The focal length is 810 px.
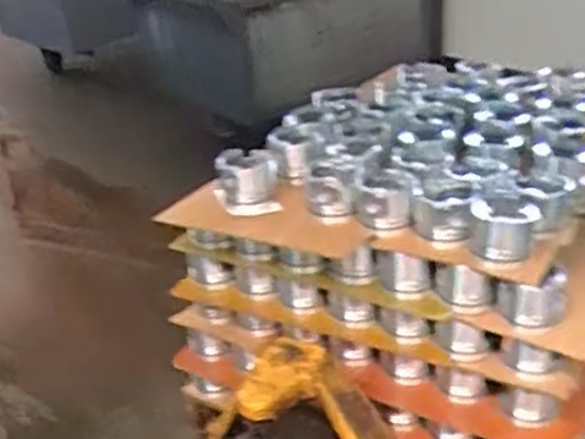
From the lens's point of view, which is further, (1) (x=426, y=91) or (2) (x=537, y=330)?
(1) (x=426, y=91)

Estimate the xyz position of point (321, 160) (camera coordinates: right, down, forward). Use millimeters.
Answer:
(61, -119, 1655)

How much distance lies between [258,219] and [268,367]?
36.7 centimetres

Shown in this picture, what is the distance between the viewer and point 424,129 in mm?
1818

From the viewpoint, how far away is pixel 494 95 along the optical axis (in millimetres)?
1977

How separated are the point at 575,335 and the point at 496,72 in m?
0.95

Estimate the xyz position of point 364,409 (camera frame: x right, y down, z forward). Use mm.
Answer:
(133, 347, 1470)

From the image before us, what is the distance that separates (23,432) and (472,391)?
1202 mm

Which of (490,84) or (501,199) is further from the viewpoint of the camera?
(490,84)

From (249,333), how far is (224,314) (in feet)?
0.25

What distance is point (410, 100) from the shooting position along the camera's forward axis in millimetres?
1978

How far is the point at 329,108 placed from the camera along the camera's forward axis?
1.96 meters

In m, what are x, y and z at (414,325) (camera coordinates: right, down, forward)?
(0.230, 0.200, 1.510)

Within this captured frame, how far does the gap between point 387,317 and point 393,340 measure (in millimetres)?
62

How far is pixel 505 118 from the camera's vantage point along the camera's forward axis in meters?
1.81

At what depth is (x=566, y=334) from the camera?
1381mm

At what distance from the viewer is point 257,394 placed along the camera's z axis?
4.451ft

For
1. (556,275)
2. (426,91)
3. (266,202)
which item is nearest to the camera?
(556,275)

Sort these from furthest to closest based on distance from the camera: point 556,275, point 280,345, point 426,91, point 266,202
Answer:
point 426,91
point 266,202
point 280,345
point 556,275

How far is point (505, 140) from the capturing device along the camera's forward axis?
1.71 m

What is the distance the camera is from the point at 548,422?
144.4cm

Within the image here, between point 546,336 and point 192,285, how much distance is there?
31.02 inches
